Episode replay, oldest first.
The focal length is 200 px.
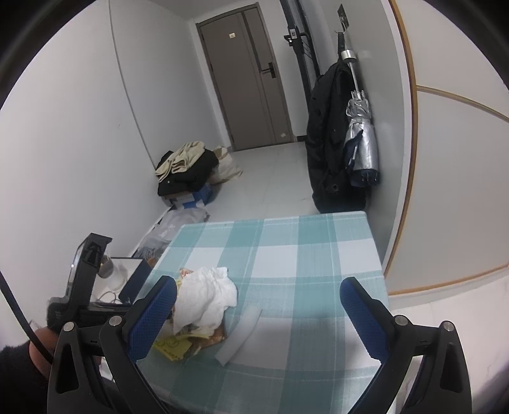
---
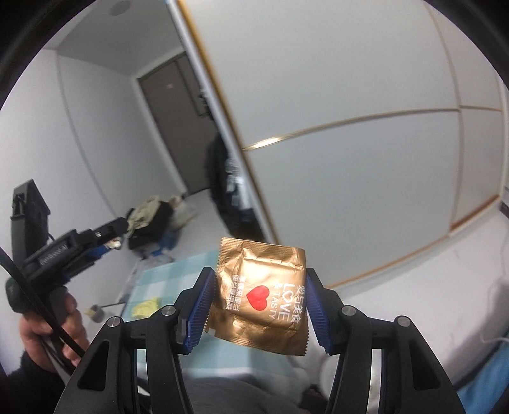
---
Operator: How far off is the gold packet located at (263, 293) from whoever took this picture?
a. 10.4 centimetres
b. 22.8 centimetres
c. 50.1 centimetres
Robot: a
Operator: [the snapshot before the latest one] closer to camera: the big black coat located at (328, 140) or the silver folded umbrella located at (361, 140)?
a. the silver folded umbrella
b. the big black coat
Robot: a
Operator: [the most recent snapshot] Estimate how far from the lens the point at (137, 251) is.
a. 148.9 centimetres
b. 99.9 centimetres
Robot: a
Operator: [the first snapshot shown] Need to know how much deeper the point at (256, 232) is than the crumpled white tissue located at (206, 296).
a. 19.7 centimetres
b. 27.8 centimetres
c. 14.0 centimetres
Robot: c
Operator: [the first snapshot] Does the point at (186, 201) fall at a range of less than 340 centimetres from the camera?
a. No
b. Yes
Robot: b
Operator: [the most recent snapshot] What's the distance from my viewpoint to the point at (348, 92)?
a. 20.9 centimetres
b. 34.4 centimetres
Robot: b
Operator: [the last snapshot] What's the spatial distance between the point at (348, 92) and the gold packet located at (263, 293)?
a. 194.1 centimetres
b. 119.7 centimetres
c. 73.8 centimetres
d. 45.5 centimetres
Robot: d
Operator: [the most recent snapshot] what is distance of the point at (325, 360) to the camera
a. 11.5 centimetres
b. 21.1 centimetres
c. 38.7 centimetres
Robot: c
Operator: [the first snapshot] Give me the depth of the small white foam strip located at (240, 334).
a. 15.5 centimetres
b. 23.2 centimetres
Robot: b
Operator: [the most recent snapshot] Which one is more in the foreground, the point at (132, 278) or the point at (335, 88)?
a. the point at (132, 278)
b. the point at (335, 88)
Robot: b
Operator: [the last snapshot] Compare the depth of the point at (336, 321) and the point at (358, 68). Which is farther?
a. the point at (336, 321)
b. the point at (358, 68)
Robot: b
